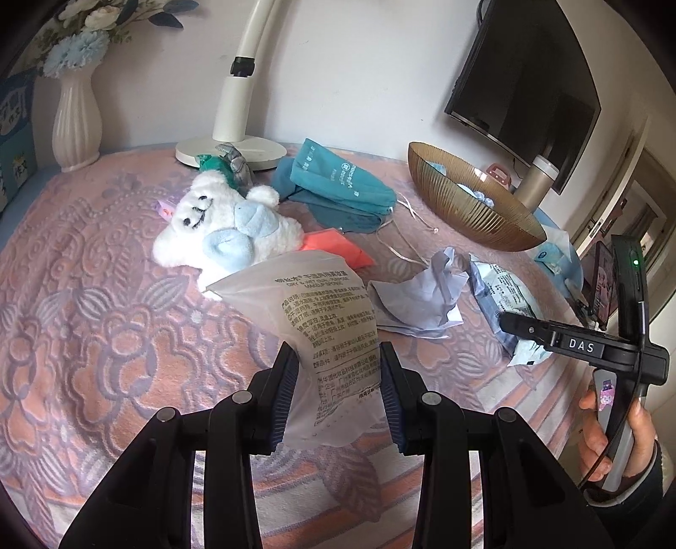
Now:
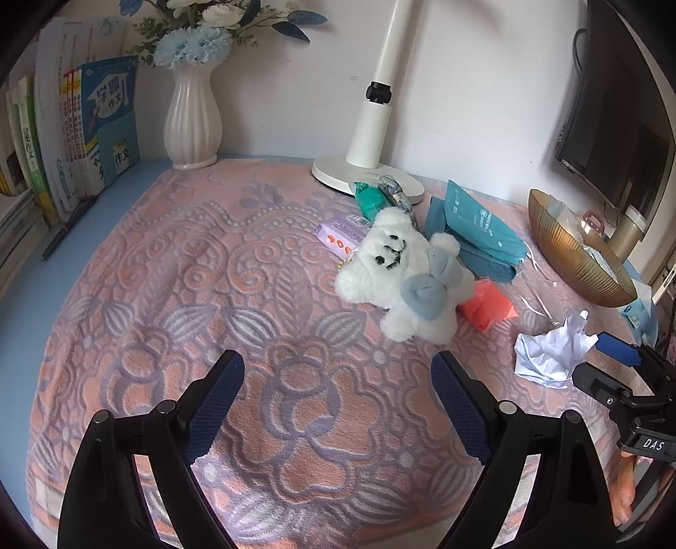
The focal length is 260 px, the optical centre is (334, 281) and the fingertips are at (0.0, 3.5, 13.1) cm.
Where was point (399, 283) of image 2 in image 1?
[201, 240]
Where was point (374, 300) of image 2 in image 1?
[186, 261]
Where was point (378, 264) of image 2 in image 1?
[185, 226]
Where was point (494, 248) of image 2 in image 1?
[354, 199]
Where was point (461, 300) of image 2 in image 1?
[280, 250]
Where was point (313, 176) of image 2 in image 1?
[175, 158]
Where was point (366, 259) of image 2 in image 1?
[175, 223]
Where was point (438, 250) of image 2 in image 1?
[248, 202]
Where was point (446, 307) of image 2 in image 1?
[255, 258]
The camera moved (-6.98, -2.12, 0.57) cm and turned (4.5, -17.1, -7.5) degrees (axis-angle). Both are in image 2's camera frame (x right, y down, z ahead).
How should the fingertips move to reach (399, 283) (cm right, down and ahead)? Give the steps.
Match in image 1: (201, 240)
Lens distortion: too large to triangulate
Estimated depth ≈ 15.2 cm
Right of the camera = (x − centre x) × depth / focal length = (399 − 334) × 15.2 / 260 = 3.8 cm
Down from the camera = (y − centre y) × depth / focal length = (283 − 281) × 15.2 / 260 = 0.1 cm
Offset = (right, down, depth) − fingertips = (3.8, 0.1, 15.2) − (0.0, 3.5, 13.1) = (3.8, -3.4, 2.1) cm
Between the fingers? no
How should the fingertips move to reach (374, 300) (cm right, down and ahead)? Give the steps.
Match in image 1: (186, 261)
Lens distortion: too large to triangulate
Estimated depth ≈ 16.0 cm
Right of the camera = (x − centre x) × depth / focal length = (374 − 334) × 16.0 / 260 = 2.5 cm
Down from the camera = (y − centre y) × depth / focal length = (300 − 281) × 16.0 / 260 = 1.2 cm
Offset = (right, down, depth) − fingertips = (2.5, 1.2, 16.0) − (0.0, 3.5, 13.1) = (2.5, -2.3, 2.9) cm
Between the fingers? no
